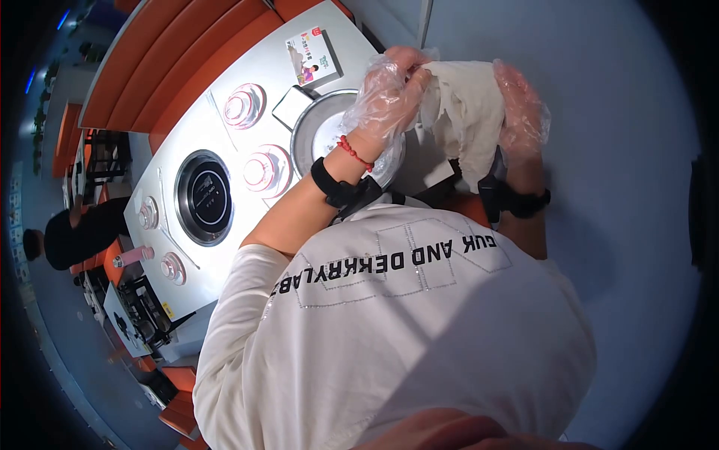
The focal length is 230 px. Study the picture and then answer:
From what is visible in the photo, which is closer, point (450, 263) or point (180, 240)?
point (450, 263)

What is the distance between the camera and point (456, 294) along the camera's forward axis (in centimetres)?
15.9

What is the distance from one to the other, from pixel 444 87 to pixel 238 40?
1440 millimetres

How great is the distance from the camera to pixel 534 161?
0.704 feet

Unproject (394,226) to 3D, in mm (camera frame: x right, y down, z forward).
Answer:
(36, 12, 214)

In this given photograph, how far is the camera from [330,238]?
0.710ft

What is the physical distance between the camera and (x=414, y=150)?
61.0cm

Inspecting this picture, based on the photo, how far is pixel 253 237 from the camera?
0.278m

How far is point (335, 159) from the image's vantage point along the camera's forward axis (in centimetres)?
26.9

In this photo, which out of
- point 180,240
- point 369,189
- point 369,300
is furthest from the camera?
point 180,240

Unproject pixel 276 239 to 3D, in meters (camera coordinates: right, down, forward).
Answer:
(-0.102, 0.032, 0.278)

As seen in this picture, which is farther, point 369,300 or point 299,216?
point 299,216

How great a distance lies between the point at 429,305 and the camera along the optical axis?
0.513 ft

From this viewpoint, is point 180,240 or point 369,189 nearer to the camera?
point 369,189

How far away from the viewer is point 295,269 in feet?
0.658

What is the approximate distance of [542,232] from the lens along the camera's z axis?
262mm

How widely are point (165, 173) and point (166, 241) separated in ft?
1.044

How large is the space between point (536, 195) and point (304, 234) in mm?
310

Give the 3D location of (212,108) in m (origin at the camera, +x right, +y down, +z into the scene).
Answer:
(-0.543, -0.396, 0.675)

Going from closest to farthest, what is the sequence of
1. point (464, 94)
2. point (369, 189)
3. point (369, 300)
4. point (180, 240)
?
point (369, 300)
point (464, 94)
point (369, 189)
point (180, 240)

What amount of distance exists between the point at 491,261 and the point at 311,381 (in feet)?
0.549

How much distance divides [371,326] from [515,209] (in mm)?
261

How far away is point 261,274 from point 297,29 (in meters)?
0.787
